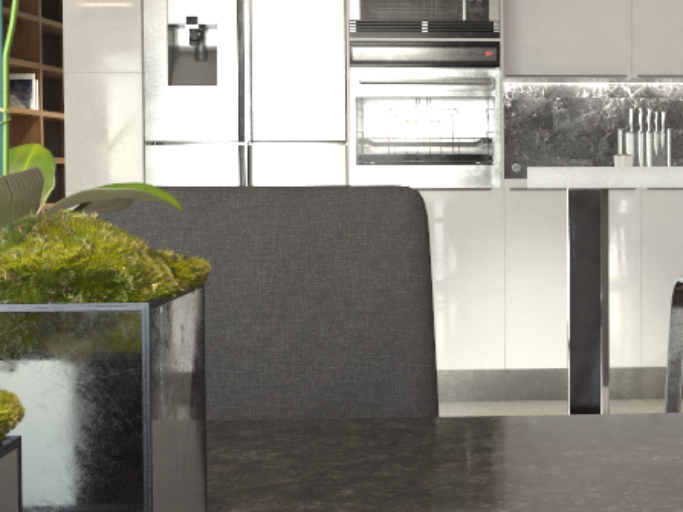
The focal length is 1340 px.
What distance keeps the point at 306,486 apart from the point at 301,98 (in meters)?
5.10

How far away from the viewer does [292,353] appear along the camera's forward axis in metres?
1.44

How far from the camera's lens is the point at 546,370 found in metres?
5.99

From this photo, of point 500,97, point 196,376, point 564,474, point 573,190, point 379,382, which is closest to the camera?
point 196,376

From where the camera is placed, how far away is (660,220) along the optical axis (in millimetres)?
5879

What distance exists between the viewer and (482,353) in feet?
19.6

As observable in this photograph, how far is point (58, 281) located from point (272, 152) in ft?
17.6

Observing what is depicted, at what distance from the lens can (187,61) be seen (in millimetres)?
6094

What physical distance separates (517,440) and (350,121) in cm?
494

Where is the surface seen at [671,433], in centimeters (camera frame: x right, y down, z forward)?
(27, 15, 107)

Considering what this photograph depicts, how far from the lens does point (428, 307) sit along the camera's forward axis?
1.45m

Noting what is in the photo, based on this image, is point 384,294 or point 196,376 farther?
point 384,294

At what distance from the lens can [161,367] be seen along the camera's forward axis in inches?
25.3

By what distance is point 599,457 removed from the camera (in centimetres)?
99

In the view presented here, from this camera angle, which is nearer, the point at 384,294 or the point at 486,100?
the point at 384,294

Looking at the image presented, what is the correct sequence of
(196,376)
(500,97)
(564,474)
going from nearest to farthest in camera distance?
(196,376) < (564,474) < (500,97)

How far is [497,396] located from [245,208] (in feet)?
15.3

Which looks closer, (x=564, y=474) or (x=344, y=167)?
(x=564, y=474)

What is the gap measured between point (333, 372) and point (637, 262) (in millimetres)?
4655

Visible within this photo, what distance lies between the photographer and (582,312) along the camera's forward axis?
2532 millimetres

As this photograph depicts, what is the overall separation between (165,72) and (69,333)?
18.0 ft

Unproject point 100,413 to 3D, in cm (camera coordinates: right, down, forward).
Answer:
(-11, 7, 62)

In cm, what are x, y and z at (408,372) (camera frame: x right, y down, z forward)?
(7, 12, 143)
